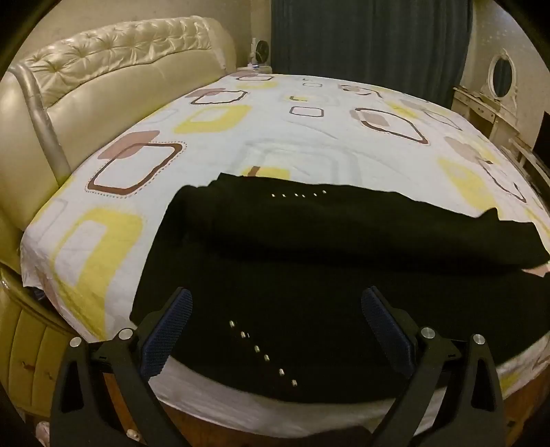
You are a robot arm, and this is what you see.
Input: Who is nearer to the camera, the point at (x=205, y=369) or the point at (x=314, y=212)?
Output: point at (x=205, y=369)
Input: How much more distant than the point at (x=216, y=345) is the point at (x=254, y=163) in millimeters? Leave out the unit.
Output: 184
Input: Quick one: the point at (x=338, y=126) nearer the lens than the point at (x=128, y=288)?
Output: no
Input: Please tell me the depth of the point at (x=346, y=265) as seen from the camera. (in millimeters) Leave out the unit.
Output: 201
